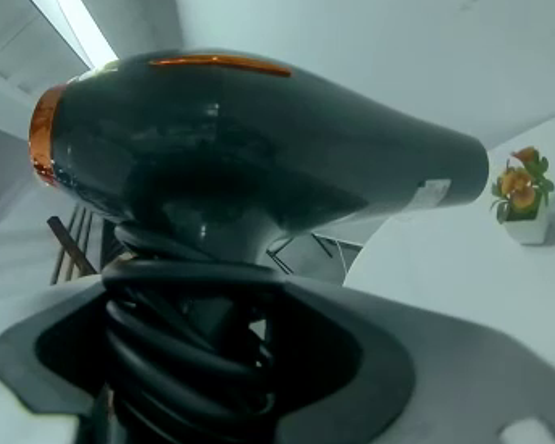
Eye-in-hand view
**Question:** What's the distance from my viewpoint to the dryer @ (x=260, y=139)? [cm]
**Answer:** ~7.8 centimetres

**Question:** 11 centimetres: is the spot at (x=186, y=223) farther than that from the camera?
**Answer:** no

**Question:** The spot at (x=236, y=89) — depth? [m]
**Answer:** ~0.072 metres

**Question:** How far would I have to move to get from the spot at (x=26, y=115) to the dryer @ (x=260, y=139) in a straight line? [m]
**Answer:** ~1.796 metres

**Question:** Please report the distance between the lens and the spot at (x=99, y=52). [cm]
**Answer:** ~85.1 centimetres

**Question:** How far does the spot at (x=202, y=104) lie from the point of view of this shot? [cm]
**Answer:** ~6.7 centimetres

